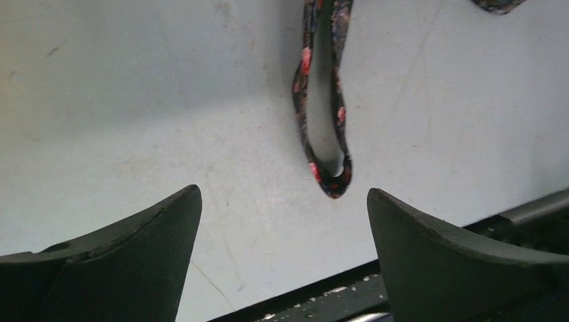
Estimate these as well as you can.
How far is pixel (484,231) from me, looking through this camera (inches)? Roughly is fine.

approximately 13 in

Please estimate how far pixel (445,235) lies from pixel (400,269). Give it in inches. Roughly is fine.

approximately 1 in

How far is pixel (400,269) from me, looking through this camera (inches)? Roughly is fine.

approximately 4 in

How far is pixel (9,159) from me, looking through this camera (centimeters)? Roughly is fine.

approximately 21 cm

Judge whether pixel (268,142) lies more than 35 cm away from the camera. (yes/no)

no

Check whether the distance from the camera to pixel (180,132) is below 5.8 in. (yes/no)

no

